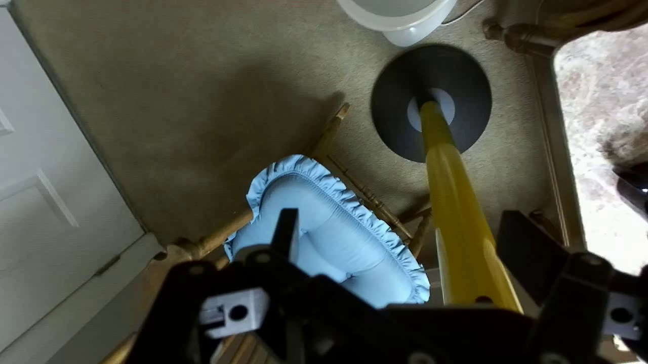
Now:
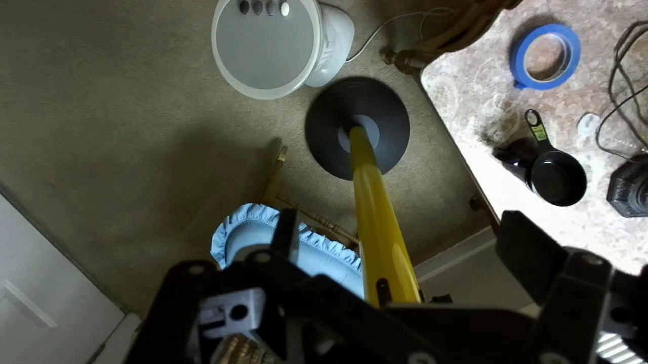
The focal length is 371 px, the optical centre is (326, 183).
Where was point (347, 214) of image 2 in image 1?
[390, 193]
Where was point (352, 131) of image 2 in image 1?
[424, 105]
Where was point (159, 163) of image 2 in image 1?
[211, 89]
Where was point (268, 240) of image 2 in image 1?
[310, 200]
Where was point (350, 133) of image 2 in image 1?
[422, 107]
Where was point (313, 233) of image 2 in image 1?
[360, 205]
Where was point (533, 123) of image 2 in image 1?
out of view
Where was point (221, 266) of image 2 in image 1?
[254, 215]
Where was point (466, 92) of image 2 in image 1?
[605, 87]
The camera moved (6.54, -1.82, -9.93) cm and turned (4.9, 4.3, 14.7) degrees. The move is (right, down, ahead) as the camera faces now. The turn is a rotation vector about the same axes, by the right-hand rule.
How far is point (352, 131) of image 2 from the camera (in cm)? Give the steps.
Match in image 1: (424, 105)
Lens distortion: small
Corrected for the turn = (424, 105) rotated by (-4.9, -4.3, -14.7) degrees = (376, 120)
Parallax in x = 376 - 352 = 24 px
Pixels from centre = 376 - 326 = 50 px
Depth = (focal length · move right - pixels from centre · move ahead) / parallax = (371 · 6.54 - 50 · (-9.93)) / 24 = (2426.34 - (-496.5)) / 24 = 2922.84 / 24 = 121.8 cm
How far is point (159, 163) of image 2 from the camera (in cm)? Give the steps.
Match in image 1: (211, 89)
Lens distortion: small
Corrected for the turn = (211, 89) rotated by (-4.9, -4.3, -14.7) degrees = (165, 156)
Parallax in y = 156 - 163 = -7 px, too small to triangulate
Depth by eye ≈ 132.7 cm
